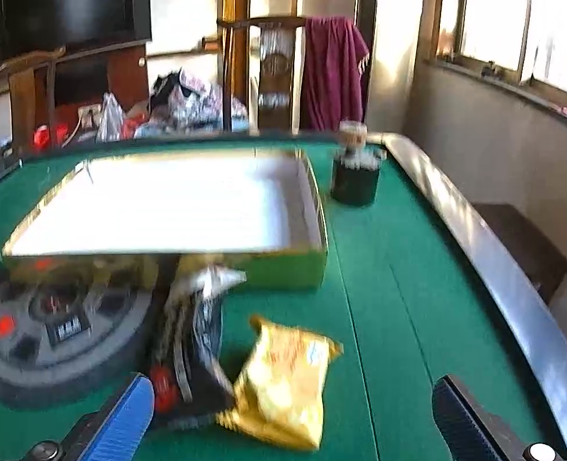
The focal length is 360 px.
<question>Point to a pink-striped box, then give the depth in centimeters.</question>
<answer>There isn't a pink-striped box in this view.</answer>
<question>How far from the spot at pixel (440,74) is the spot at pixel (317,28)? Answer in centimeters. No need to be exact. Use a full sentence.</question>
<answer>The distance of the spot at pixel (317,28) from the spot at pixel (440,74) is about 89 cm.</answer>
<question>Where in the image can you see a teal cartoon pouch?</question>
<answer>I can't tell, because I don't see any teal cartoon pouch.</answer>
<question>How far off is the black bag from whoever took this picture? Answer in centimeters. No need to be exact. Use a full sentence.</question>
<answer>From the look of it, the black bag is 20 cm from the camera.</answer>
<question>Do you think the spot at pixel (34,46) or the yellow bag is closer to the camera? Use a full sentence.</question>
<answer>Measured from the camera, the closer of the spot at pixel (34,46) and the yellow bag is the yellow bag.</answer>
